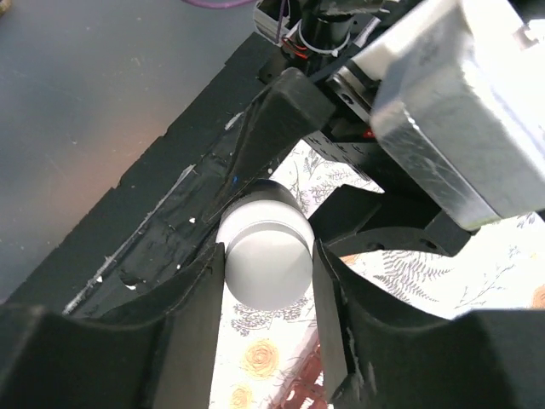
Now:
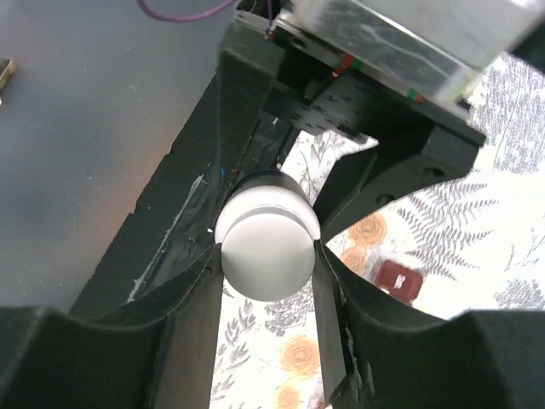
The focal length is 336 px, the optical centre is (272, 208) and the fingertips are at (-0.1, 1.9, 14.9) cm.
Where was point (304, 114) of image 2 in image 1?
[323, 143]
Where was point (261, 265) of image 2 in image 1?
[262, 273]
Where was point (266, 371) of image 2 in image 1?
[224, 368]
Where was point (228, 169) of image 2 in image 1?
[241, 179]
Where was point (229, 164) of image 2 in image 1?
[243, 176]
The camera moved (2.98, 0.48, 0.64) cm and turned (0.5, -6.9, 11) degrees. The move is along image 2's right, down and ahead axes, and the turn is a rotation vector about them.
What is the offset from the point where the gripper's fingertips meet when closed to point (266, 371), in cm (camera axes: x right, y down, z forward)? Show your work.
Same point in image 1: (224, 368)
Lens distortion: small
Without the rotation = (224, 368) rotated by (-0.5, 6.9, -11) degrees = (296, 373)
Parallax in x = 296 - 266 = 30 px
Pixels from centre = 296 - 272 = 24 px
Depth = (focal length * move right - pixels from centre * move ahead) / parallax = (336 * 2.98 - 24 * 0.64) / 30 = (1001.28 - 15.36) / 30 = 985.92 / 30 = 32.9 cm
Right of the camera ~ -0.7 cm
Down from the camera ~ 16.1 cm
From the fingertips = (right, down, depth) - fingertips = (-0.7, 16.1, 32.9) - (-0.1, 1.9, 14.9) = (-0.6, 14.2, 18.0) cm
Between the fingers? no
